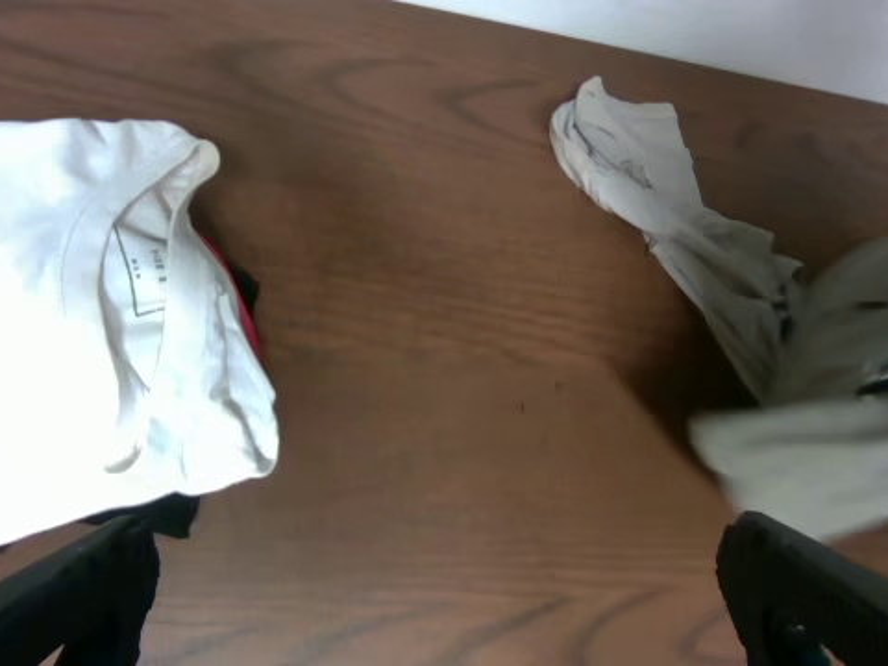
the white garment at (60, 391) along-axis offset from fingertips	17.0 centimeters
the white garment at (60, 391) left/right of gripper	Left
